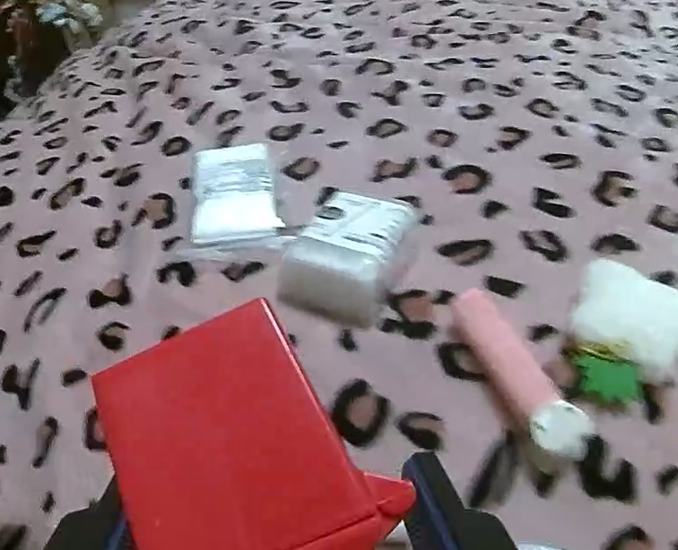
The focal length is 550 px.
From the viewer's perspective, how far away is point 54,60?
1.308 m

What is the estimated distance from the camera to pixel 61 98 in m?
0.616

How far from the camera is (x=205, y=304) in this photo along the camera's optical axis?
344 millimetres

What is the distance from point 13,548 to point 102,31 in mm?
1651

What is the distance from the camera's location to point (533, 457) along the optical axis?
249mm

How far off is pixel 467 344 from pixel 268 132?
0.937 feet

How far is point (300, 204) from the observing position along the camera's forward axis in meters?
0.404

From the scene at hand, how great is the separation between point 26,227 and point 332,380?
309 millimetres

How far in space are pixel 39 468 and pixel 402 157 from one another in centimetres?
34.2

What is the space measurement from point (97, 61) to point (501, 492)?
74.1cm

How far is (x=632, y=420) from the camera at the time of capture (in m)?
0.253

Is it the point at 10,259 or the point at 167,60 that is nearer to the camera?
the point at 10,259

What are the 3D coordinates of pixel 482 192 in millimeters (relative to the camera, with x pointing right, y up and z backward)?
(106, 61, -393)

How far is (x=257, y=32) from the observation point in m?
0.683

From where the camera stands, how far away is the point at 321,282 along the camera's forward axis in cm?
31.7

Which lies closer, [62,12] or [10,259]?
[10,259]

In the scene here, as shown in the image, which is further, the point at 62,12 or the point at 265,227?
the point at 62,12

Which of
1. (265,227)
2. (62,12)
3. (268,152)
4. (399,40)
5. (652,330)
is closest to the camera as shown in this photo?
(652,330)

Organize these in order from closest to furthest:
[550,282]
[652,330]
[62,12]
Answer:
[652,330] < [550,282] < [62,12]

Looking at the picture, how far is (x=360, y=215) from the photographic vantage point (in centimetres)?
33.8

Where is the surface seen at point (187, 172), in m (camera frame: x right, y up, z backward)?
(-0.125, 0.088, -0.445)

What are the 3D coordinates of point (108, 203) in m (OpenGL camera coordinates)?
(-0.194, 0.063, -0.435)

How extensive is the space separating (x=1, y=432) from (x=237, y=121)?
1.100 ft
